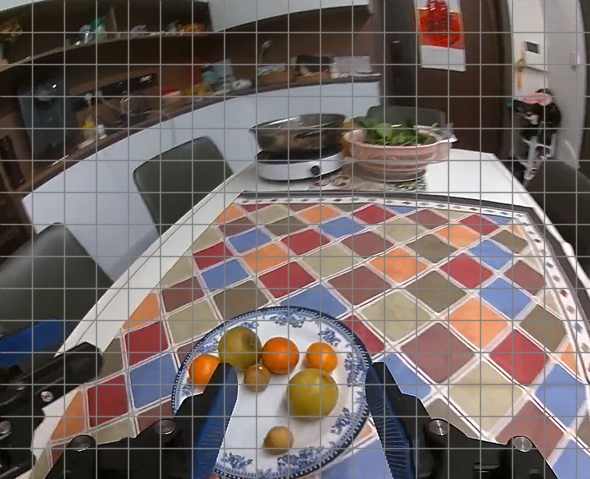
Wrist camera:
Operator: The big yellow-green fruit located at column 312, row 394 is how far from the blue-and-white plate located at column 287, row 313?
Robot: 5.5 inches
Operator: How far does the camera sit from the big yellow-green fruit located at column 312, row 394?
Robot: 9.2 inches
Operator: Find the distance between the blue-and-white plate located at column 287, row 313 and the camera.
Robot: 14.4 inches
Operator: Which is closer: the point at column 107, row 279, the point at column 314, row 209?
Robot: The point at column 314, row 209
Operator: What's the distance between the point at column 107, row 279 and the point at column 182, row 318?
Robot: 22.3 inches
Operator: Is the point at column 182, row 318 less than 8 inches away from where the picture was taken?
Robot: No
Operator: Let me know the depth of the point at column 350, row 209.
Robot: 24.3 inches
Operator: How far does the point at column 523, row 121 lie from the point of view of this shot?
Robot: 58.7 inches
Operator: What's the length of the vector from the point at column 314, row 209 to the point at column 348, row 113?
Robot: 54.5 inches
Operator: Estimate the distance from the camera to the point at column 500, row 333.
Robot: 11.5 inches
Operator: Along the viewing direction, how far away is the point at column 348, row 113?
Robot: 69.5 inches
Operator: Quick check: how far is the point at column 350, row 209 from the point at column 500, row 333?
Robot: 15.4 inches
